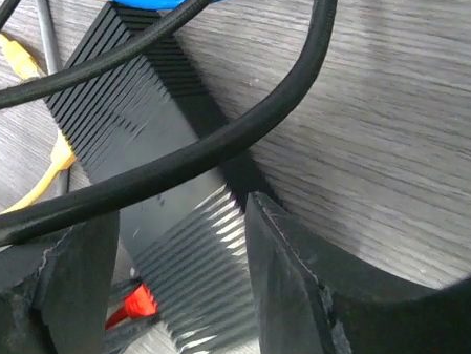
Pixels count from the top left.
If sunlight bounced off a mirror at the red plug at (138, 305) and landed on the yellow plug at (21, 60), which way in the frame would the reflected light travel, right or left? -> left
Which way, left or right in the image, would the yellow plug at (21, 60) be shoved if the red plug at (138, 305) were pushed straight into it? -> left
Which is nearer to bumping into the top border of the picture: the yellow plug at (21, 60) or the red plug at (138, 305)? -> the yellow plug
